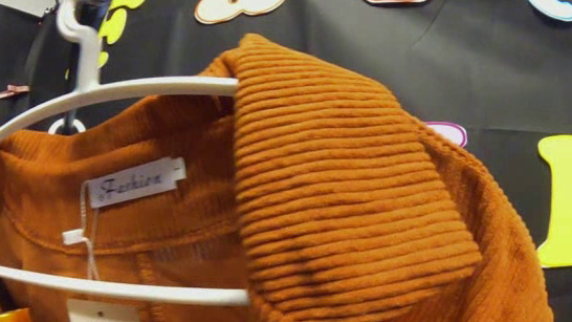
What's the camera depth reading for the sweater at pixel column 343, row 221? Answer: 88 mm
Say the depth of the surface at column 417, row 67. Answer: 601 mm
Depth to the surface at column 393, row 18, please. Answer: 636 mm
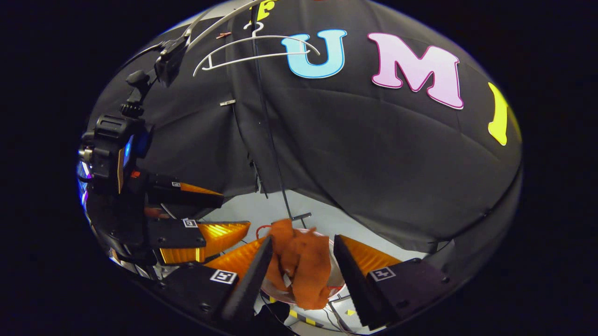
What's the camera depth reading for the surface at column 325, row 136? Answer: 682 mm
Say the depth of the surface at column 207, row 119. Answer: 804 mm
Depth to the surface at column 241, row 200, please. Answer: 1386 mm
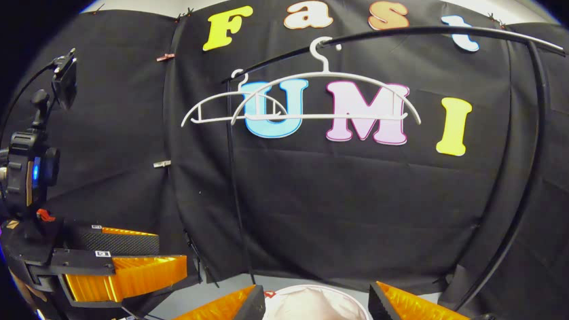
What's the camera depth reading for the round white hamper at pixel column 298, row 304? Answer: 695 mm
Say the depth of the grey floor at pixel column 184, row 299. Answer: 1083 mm
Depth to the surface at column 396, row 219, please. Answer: 893 mm
